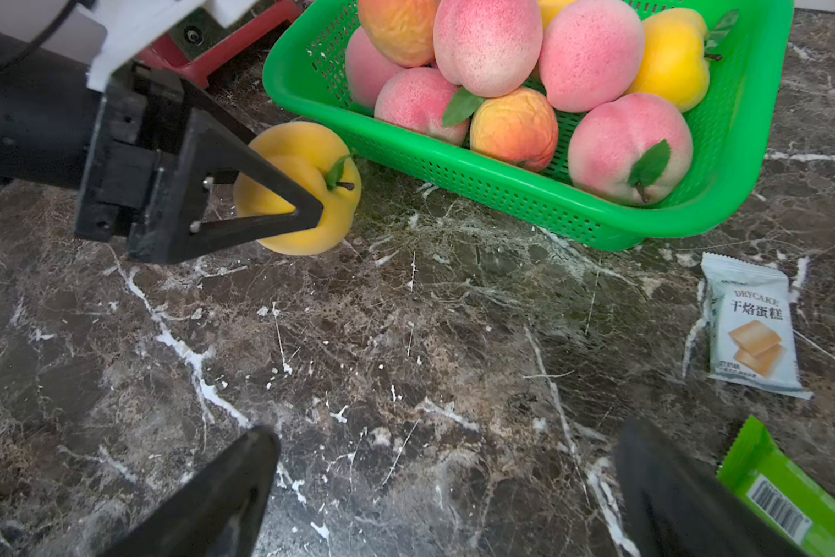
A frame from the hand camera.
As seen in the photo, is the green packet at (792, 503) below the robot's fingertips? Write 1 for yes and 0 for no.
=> 1.
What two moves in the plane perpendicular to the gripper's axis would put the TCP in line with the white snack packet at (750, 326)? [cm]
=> Go 19.4 cm to the right and 7.2 cm down.
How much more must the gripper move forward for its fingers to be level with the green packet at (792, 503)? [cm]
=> Roughly 5.4 cm ahead of the tips.
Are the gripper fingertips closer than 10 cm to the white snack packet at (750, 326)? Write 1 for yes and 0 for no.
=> 0
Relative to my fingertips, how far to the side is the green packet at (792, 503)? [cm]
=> About 18.1 cm to the right.
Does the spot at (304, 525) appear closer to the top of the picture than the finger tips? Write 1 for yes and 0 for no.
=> 0.
